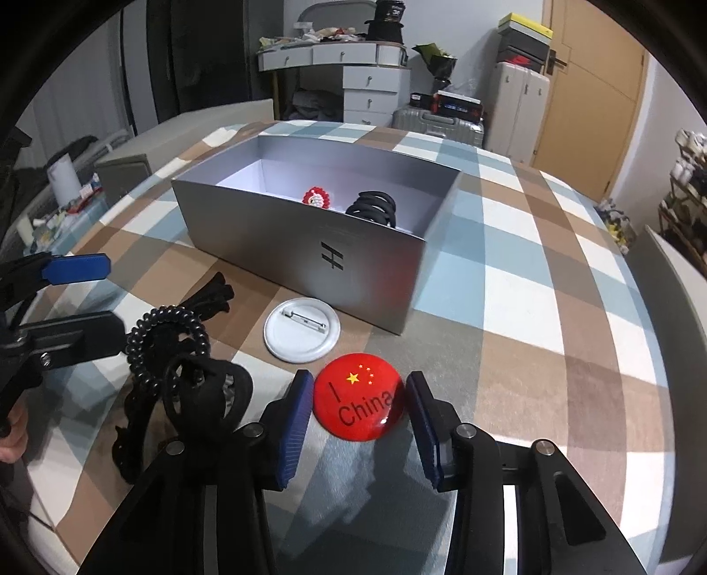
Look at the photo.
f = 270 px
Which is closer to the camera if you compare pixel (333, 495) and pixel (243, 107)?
pixel (333, 495)

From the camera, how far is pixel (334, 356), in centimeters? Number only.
13.9

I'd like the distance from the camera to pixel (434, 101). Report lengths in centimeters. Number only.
101.2

